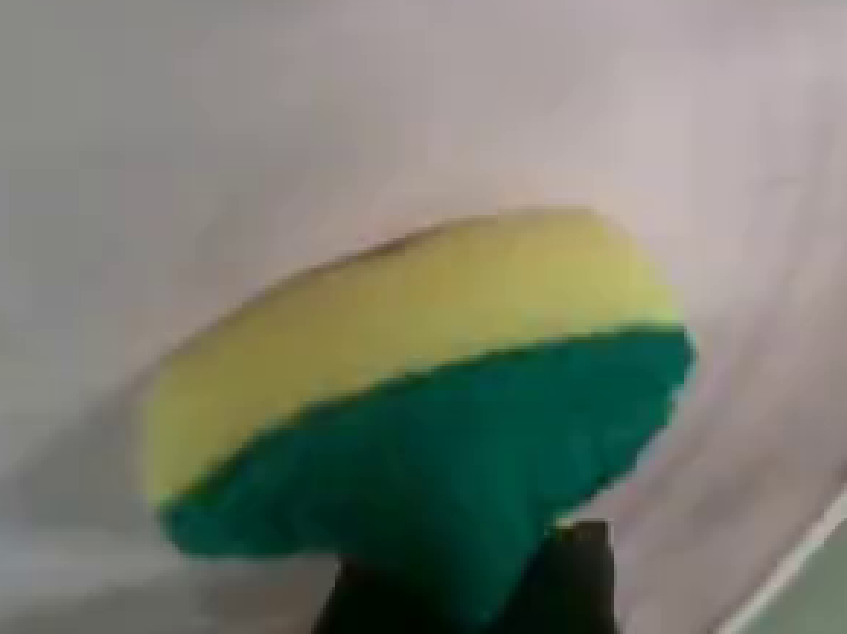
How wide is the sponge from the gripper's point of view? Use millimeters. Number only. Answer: 46
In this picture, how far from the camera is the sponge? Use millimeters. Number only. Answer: 139
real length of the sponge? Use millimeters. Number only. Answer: 68
